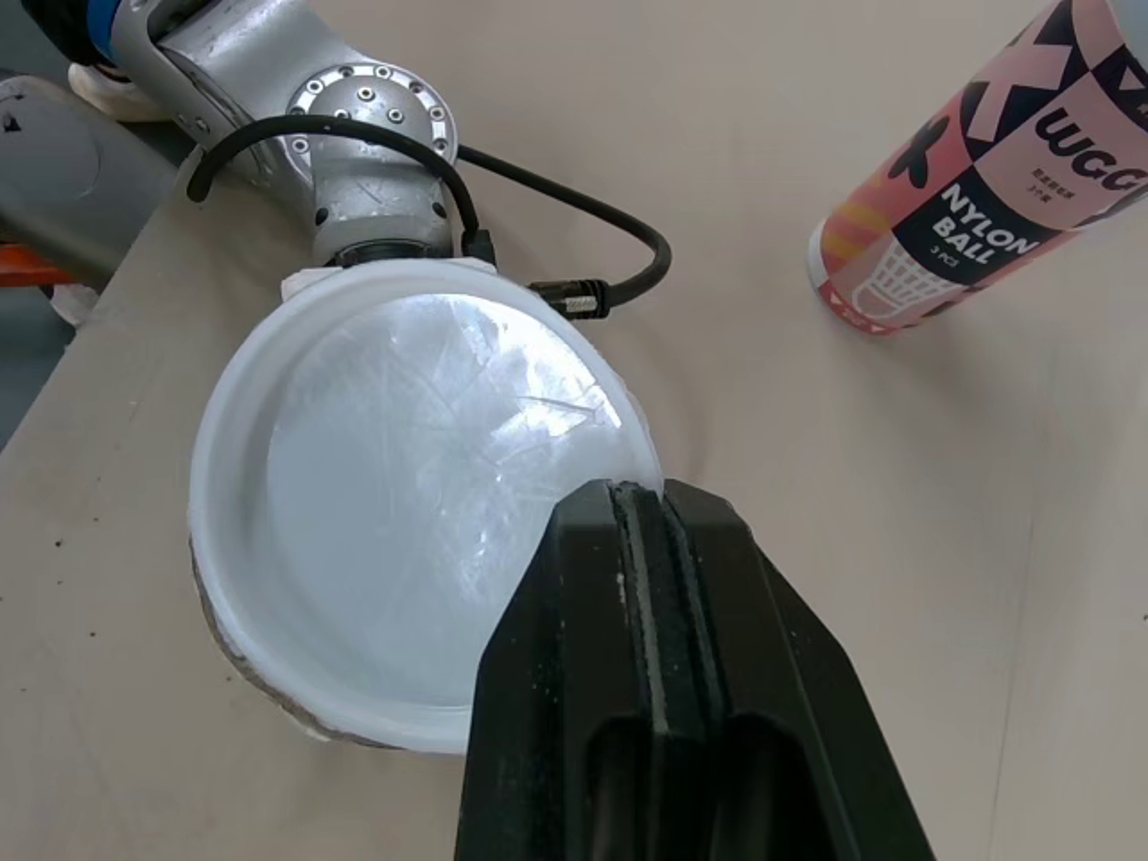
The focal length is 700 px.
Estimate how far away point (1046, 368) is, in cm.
33.9
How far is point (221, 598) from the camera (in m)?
0.10
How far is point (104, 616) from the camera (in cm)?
21.9
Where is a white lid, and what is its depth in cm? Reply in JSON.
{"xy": [400, 426], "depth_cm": 10.8}
